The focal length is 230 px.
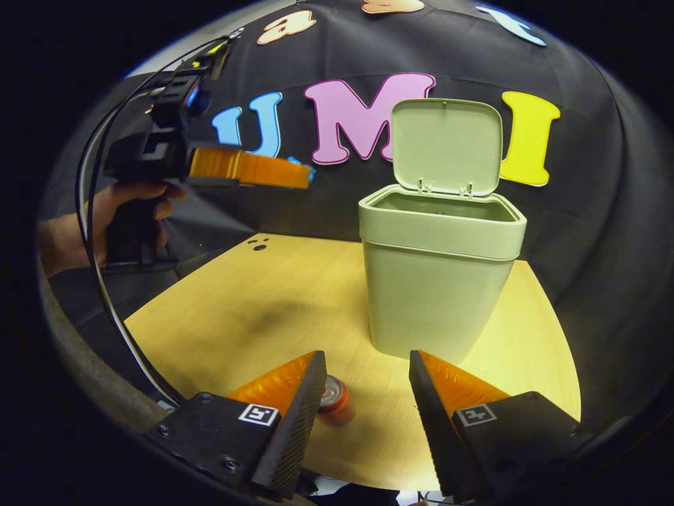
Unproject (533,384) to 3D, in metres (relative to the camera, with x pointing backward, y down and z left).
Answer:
(-0.197, 0.253, -0.318)

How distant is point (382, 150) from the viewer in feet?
1.72

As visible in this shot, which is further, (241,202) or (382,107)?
(241,202)

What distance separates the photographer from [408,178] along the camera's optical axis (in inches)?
15.12

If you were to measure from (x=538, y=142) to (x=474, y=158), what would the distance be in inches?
10.92

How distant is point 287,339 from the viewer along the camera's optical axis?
16.58 inches

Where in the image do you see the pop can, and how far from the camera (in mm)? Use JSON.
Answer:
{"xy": [334, 400], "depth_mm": 194}

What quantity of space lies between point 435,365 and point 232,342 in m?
0.44

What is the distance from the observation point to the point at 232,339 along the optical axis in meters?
0.42

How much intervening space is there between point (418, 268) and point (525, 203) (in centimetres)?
48.5

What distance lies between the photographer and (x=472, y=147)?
290 mm

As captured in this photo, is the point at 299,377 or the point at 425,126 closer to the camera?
the point at 299,377

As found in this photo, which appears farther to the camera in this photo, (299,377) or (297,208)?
(297,208)

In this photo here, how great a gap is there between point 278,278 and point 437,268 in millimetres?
512

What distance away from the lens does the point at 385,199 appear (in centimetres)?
35.2

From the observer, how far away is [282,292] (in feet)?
1.90

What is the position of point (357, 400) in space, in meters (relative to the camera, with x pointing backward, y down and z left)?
(-0.273, 0.255, -0.022)

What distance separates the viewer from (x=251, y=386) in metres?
0.10
